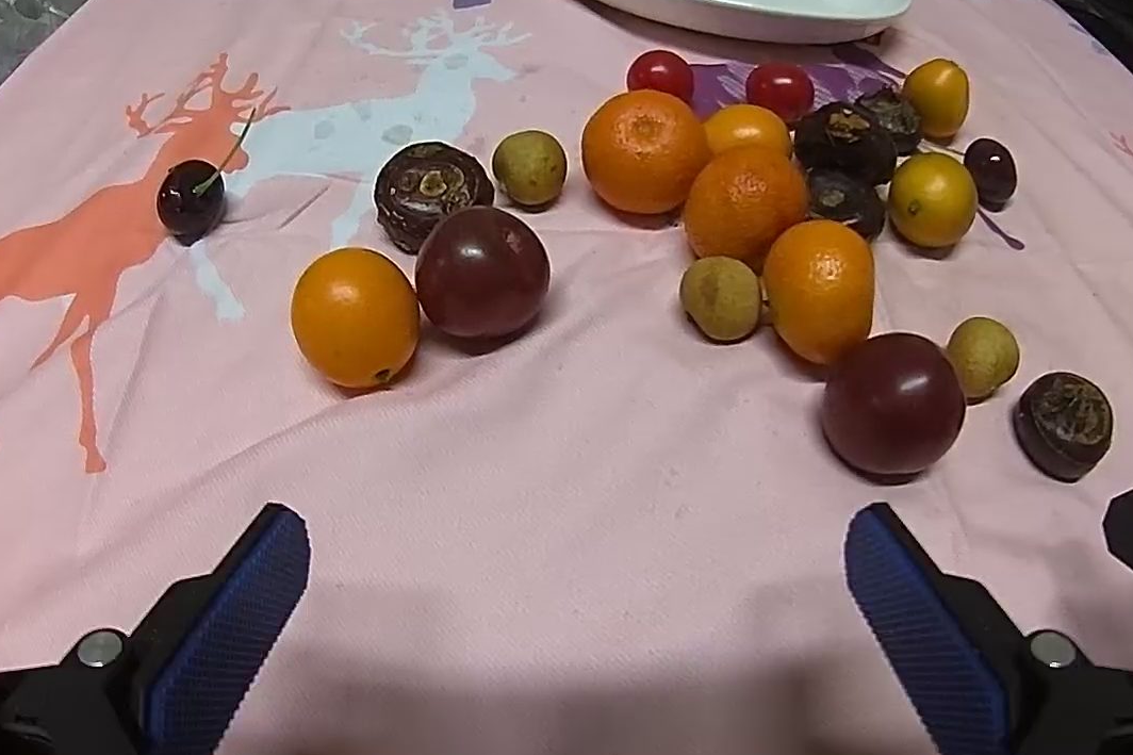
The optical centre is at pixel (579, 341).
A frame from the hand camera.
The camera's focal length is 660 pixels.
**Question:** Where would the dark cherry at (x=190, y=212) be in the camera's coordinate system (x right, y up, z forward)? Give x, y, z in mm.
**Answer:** (-143, 43, 211)

